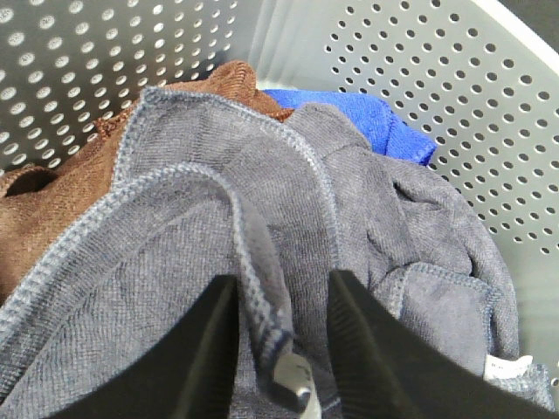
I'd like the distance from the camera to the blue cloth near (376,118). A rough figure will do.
244 mm.
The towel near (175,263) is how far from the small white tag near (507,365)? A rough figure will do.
166 mm.
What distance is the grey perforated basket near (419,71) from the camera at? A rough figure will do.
221 mm.
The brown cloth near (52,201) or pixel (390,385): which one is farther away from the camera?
The brown cloth near (52,201).
